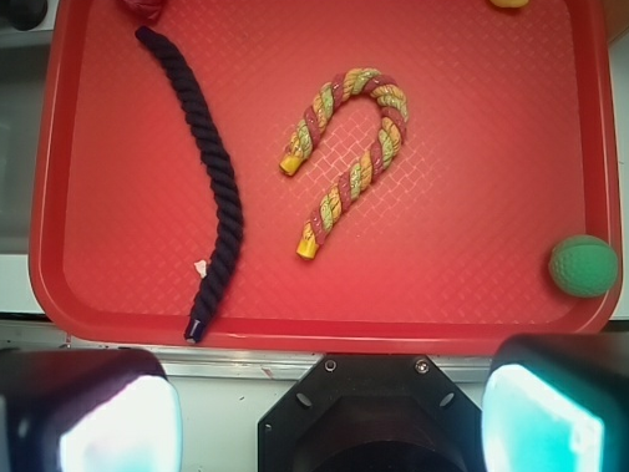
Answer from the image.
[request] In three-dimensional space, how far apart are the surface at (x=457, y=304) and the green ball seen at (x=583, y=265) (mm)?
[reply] 86
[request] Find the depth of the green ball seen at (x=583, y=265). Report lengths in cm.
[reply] 26.4
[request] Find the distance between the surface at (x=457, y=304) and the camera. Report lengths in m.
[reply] 0.287
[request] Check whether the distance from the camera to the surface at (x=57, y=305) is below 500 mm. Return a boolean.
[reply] True
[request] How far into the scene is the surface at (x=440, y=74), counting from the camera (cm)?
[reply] 29.9
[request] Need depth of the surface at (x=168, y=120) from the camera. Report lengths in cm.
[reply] 29.8
